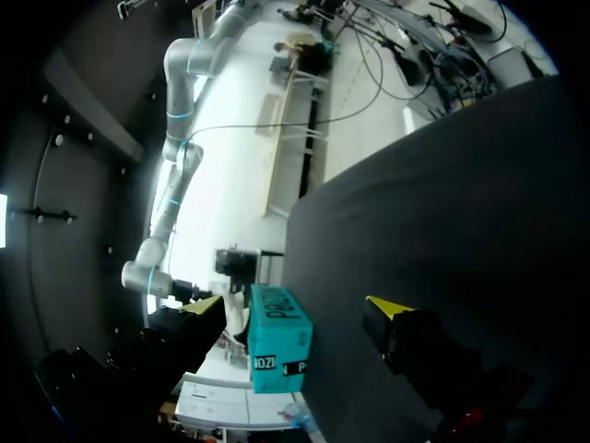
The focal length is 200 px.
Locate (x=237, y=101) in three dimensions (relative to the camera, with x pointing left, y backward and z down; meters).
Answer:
(1.150, -3.146, -2.469)

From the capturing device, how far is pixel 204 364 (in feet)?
8.549

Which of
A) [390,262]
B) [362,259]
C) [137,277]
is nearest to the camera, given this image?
[390,262]

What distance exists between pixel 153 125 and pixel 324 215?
354.0 centimetres

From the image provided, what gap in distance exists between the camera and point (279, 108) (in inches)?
131.72

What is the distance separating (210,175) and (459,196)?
3394mm

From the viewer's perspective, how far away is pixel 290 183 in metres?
3.360

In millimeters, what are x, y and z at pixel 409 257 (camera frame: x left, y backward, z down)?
(-159, -237, 44)

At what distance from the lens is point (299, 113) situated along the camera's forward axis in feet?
10.968

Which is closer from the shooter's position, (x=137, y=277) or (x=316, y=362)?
(x=316, y=362)

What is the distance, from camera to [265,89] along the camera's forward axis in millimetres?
3288

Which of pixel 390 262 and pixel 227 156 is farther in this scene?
pixel 227 156

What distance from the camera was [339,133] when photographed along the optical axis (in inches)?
93.94

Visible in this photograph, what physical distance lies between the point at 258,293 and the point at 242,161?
9.559 feet

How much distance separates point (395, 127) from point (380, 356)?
1.612 metres

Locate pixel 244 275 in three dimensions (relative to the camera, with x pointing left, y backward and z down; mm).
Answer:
(751, -2744, 723)

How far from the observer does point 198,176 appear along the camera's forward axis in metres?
2.966

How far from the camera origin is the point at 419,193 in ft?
0.759

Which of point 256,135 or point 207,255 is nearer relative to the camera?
point 207,255

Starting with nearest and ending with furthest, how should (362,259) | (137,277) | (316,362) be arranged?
1. (362,259)
2. (316,362)
3. (137,277)

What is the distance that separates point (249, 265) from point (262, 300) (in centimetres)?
220.9

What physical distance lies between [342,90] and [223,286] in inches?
140.08

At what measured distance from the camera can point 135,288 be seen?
47.8 cm
